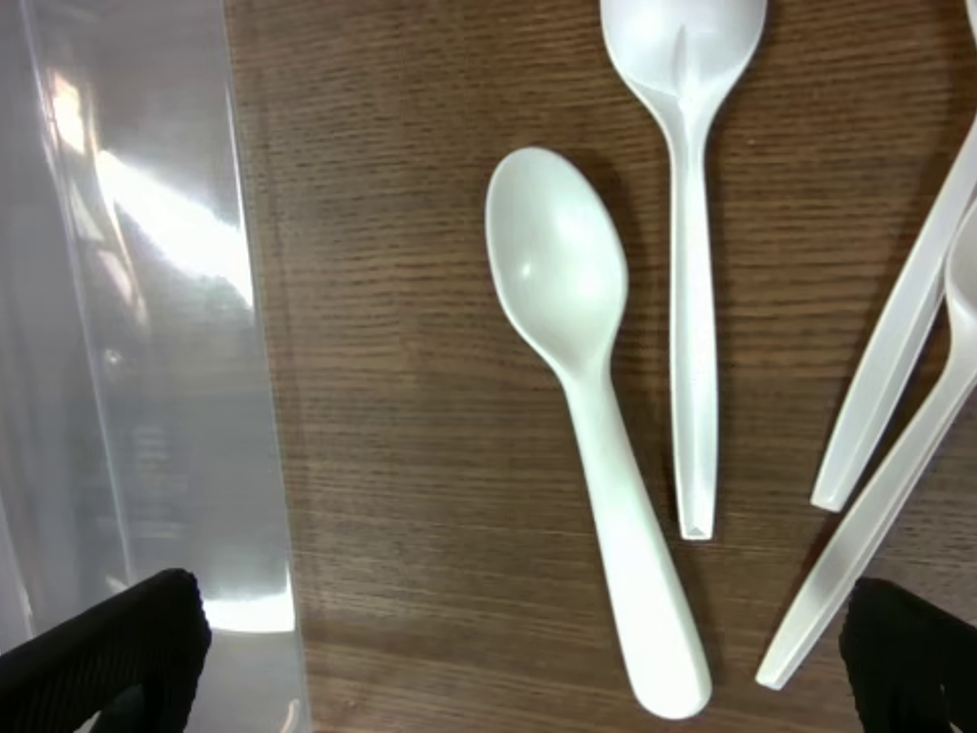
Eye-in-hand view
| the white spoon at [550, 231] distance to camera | 164mm. |
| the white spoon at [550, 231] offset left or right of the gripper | Right by 6mm. |
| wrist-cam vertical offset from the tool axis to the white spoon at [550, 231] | Up by 33mm. |
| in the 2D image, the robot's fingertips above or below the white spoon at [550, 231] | Below. |
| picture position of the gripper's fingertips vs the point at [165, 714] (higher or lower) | Higher. |
